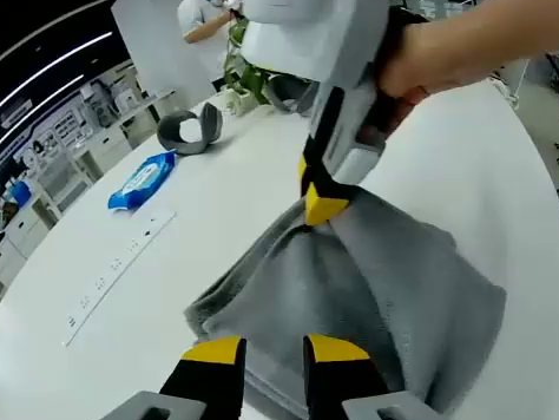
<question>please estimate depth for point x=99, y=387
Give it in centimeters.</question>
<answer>17.6 cm</answer>
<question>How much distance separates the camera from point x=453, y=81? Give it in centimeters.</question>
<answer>9.8 cm</answer>
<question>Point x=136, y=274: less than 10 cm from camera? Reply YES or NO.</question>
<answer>NO</answer>
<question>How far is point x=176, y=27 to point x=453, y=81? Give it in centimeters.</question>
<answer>335.0 cm</answer>
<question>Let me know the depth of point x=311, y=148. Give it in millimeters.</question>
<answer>207 mm</answer>
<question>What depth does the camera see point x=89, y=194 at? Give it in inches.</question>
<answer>26.8 in</answer>
